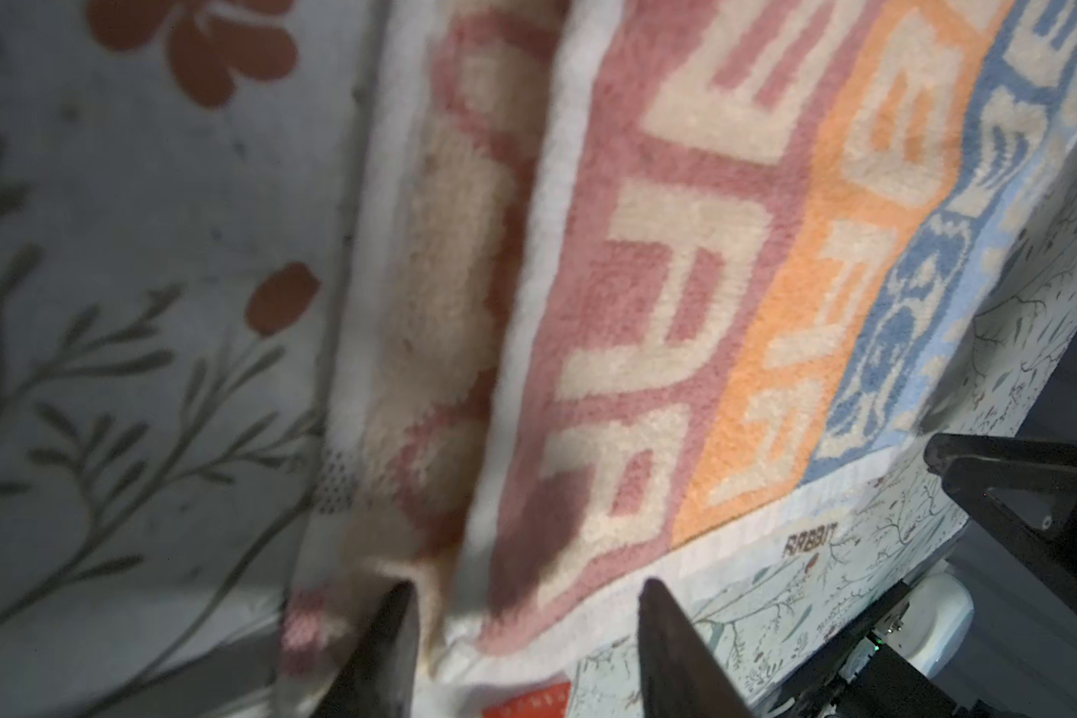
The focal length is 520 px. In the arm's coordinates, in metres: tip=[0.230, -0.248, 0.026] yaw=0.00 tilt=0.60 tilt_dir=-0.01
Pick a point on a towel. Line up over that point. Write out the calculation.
Towel: at (704, 215)
Where the gripper would land: (499, 582)
Gap right in the picture ≈ 0.040 m
Gap up in the picture ≈ 0.063 m
Picture right, in the arm's axes = (cos(yaw), sin(yaw)) = (cos(0.00), sin(0.00)) = (1.000, 0.000)
Picture up, in the arm's axes = (-sin(yaw), cos(yaw)) = (0.000, 1.000)
Move = gap right × picture right + gap up × picture up = 0.040 × (1.000, 0.000) + 0.063 × (0.000, 1.000) = (0.040, 0.063) m
New position = tip + move = (0.230, -0.248) + (0.040, 0.063) = (0.270, -0.185) m
Length of the move = √(0.040² + 0.063²) = 0.075 m
Lined up already (within 0.02 m)? 0.075 ≥ 0.02, so no
